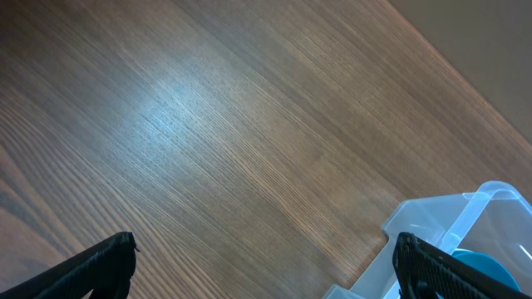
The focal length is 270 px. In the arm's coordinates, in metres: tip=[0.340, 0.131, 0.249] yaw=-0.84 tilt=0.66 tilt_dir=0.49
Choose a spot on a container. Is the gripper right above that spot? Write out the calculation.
Container: pixel (494, 223)
Going straight down, the gripper lands at: (228, 212)
Gap right in the picture ≈ 0.302 m
Gap up in the picture ≈ -0.008 m
Picture right, in the arm's axes = (cos(yaw), sin(yaw)) = (cos(-0.84), sin(-0.84)) = (0.667, -0.745)
Picture up, in the arm's axes = (-sin(yaw), cos(yaw)) = (0.745, 0.667)
Move = gap right × picture right + gap up × picture up = 0.302 × (0.667, -0.745) + (-0.008) × (0.745, 0.667) = (0.195, -0.230) m
New position = tip + move = (0.340, 0.131) + (0.195, -0.230) = (0.535, -0.099) m
Length of the move = √(0.195² + (-0.230)²) = 0.302 m
Lined up (within 0.02 m)? 0.302 ≥ 0.02, so no
